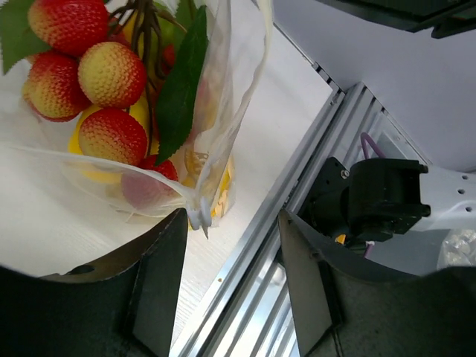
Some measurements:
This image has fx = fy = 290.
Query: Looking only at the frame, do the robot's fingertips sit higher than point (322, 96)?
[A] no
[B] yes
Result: A
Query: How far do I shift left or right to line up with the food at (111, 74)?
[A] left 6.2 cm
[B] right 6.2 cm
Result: A
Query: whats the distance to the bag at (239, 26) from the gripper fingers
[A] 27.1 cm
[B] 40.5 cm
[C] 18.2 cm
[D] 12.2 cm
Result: B
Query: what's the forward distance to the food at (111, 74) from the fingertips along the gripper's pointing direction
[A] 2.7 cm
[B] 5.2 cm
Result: B
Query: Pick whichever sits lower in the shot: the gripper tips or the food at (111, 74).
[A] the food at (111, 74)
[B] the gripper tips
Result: B
